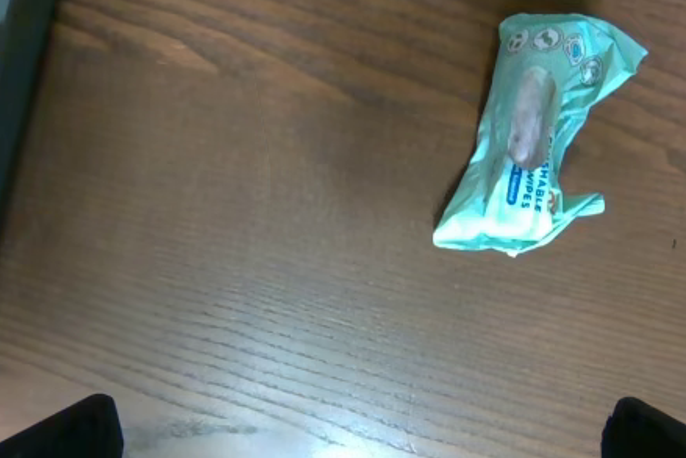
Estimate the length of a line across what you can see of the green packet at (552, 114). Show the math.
Physical size ≈ 11.1 cm
Opposite edges: (508, 254), (584, 15)
Size in pixels = √((584 - 508)² + (254 - 15)²) = 251 px
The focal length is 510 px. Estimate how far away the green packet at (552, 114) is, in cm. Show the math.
Distance = focal length × physical size / size in pixels = 510 × 11.1 / 251 = 22.6 cm
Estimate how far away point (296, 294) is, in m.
0.27
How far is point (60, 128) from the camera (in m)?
0.27
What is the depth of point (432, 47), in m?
0.27
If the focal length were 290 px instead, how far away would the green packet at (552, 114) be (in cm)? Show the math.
Distance = focal length × physical size / size in pixels = 290 × 11.1 / 251 = 12.8 cm
